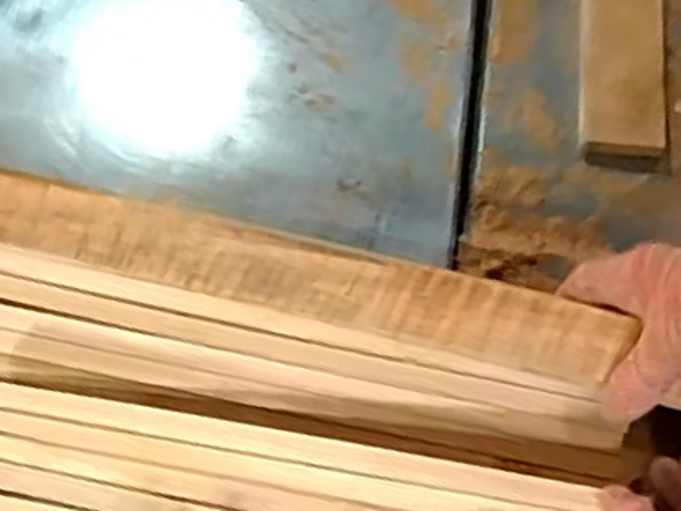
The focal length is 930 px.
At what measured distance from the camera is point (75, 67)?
825mm

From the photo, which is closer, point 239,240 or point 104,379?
point 239,240

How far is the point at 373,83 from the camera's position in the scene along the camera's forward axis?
0.799 m

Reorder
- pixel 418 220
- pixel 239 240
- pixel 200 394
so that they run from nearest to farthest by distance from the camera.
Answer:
pixel 239 240 < pixel 200 394 < pixel 418 220

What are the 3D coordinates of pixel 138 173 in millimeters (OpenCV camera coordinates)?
(-166, -68, 767)

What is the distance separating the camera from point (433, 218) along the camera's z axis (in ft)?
2.438

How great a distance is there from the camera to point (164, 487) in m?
0.619

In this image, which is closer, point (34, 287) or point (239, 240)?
point (239, 240)

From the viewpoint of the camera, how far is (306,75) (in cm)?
81.1

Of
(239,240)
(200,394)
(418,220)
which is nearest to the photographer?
(239,240)

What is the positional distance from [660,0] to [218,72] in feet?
1.313

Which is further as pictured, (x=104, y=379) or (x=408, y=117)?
(x=408, y=117)

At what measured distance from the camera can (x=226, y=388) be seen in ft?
2.129

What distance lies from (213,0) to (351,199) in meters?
0.233

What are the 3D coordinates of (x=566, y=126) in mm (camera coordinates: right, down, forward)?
(191, -109, 795)

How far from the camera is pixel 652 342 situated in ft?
1.735

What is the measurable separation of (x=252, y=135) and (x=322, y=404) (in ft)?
0.821

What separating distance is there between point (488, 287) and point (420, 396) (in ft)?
0.362

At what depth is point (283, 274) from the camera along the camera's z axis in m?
0.587

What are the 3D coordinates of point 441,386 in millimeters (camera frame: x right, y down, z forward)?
(69, 90, 644)

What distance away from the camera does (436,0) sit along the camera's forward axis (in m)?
0.828

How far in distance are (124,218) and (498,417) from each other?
0.282 metres

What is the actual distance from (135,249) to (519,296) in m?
0.243
